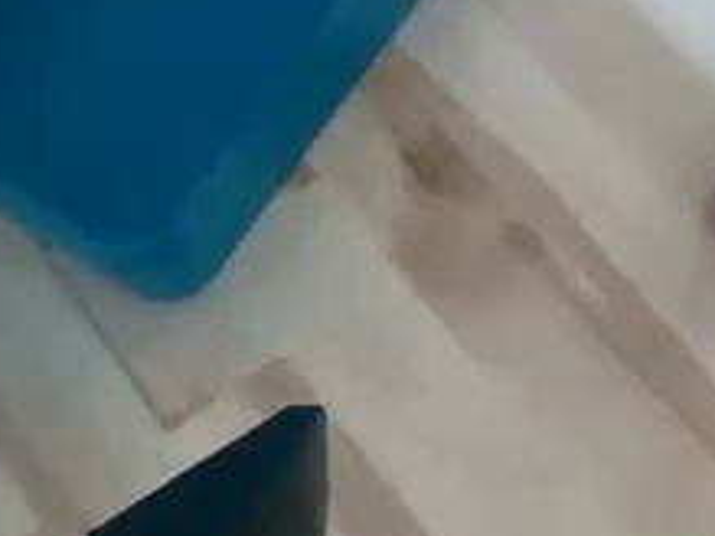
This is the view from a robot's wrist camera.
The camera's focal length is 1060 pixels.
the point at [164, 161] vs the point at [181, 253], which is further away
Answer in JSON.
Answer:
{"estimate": "point at [164, 161]"}
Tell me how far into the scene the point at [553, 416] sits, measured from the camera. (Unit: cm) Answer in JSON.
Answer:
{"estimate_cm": 32.6}
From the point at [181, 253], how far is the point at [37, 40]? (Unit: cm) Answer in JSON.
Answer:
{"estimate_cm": 12.9}
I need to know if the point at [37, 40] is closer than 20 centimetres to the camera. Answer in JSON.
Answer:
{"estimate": false}
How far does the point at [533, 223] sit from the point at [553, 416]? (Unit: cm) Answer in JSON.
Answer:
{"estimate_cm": 6.6}
